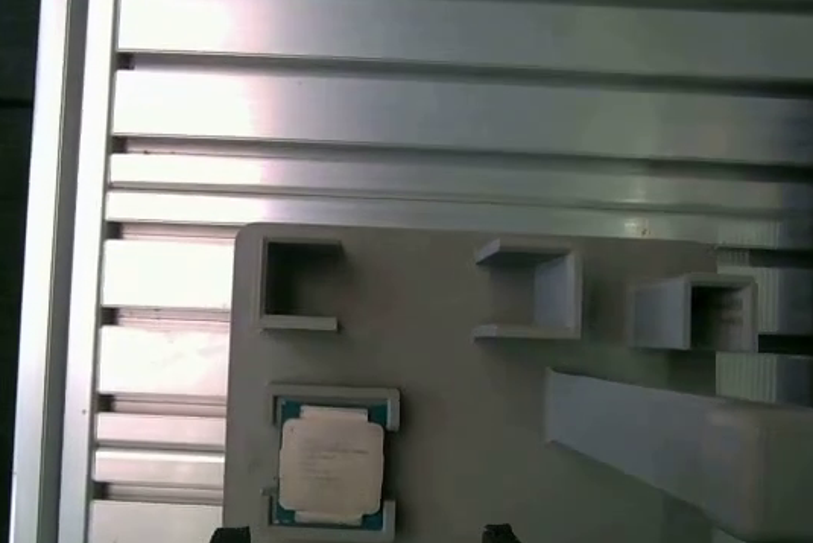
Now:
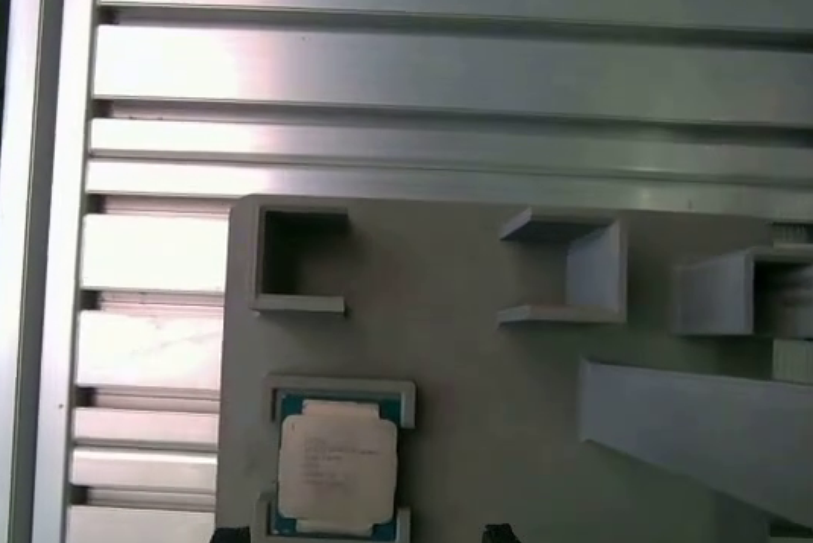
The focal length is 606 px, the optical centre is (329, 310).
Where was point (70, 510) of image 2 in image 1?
[93, 504]
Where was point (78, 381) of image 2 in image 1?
[99, 389]
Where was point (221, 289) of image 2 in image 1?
[227, 307]
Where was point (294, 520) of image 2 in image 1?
[293, 512]
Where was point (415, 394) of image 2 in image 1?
[400, 400]
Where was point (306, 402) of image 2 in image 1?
[303, 408]
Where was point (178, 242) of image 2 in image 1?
[189, 265]
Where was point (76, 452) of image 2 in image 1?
[98, 452]
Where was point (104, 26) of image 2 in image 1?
[121, 71]
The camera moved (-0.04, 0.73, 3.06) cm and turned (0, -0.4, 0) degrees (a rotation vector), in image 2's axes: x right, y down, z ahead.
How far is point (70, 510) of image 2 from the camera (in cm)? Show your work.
Same point in image 1: (93, 504)
Lens distortion: small
Corrected for the turn = (93, 504) rotated by (0, 0.4, 0) degrees = (98, 503)
Disparity in x = 98 − 70 = 28 px
Pixels from centre = 98 − 329 = -231 px
Depth = (focal length × move right − pixels from centre × move ahead) ÷ disparity = (606 × (-0.04) − (-231) × 3.06) ÷ 28 = (-24.24 − (-706.86)) ÷ 28 = 682.62 ÷ 28 = 24.4 cm
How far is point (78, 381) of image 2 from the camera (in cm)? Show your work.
Same point in image 1: (99, 389)
Lens distortion: small
Corrected for the turn = (99, 389) rotated by (0, 0.4, 0) degrees = (104, 389)
Disparity in x = 104 − 78 = 26 px
Pixels from centre = 104 − 329 = -225 px
Depth = (focal length × move right − pixels from centre × move ahead) ÷ disparity = (606 × (-0.04) − (-225) × 3.06) ÷ 26 = (-24.24 − (-688.5)) ÷ 26 = 664.26 ÷ 26 = 25.5 cm
